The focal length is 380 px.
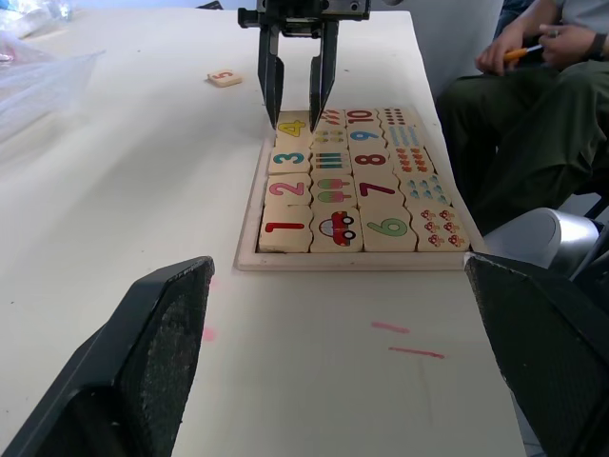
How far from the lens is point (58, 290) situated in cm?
18.1

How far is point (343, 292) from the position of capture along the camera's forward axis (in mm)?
179

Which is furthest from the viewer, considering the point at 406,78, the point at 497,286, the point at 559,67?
the point at 559,67

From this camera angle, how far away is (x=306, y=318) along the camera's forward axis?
169mm

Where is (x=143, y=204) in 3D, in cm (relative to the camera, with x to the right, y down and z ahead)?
(-10.2, -1.5, 23.6)

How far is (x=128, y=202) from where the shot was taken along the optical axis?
0.24 metres

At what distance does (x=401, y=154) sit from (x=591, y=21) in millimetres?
925

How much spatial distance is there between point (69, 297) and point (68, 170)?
5.18 inches

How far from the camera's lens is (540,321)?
0.231ft

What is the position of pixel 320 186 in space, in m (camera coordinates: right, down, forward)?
(0.010, -0.027, 0.240)

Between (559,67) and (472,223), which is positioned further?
(559,67)

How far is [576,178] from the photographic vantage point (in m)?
0.70

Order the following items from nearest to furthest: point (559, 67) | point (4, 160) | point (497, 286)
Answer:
point (497, 286)
point (4, 160)
point (559, 67)

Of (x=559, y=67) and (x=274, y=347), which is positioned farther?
(x=559, y=67)

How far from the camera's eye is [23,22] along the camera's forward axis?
1.760 feet

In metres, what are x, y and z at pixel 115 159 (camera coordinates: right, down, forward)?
(-0.143, -0.052, 0.281)

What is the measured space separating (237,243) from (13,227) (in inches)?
5.38

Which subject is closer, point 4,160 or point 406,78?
point 4,160

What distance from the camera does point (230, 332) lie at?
0.533 feet

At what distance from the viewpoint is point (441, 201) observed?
22.4cm

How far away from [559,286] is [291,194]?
174 millimetres

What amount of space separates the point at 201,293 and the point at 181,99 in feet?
1.08

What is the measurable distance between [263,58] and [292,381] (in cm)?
23.3
